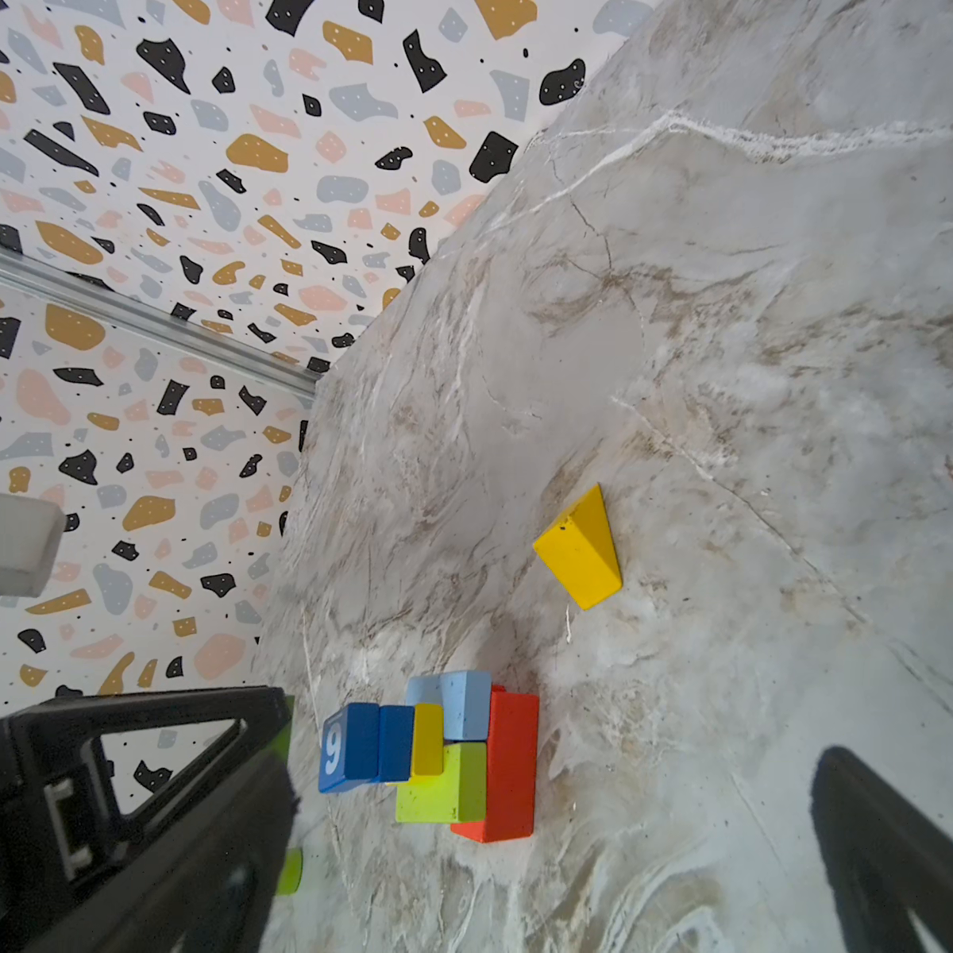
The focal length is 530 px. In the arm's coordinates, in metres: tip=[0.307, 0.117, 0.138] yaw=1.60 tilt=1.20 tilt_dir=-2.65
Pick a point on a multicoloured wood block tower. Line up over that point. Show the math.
Multicoloured wood block tower: at (463, 752)
Where the gripper would land: (847, 783)
Error right in the image: about -0.151 m
Error up in the image: about 0.014 m
Image right, in the arm's axes = (cos(yaw), sin(yaw)) = (cos(1.60), sin(1.60)) = (-0.029, 1.000)
Image up, in the arm's axes = (-sin(yaw), cos(yaw)) = (-1.000, -0.029)
Move = error right * image right + error up * image up = -0.151 * (-0.029, 1.000) + 0.014 * (-1.000, -0.029) = (-0.010, -0.151) m
New position = tip + move = (0.307, 0.117) + (-0.010, -0.151) = (0.297, -0.034) m
Distance to move = sqrt((-0.010)^2 + (-0.151)^2) = 0.151 m
Already lined up (within 0.02 m)? 0.151 >= 0.02, so no
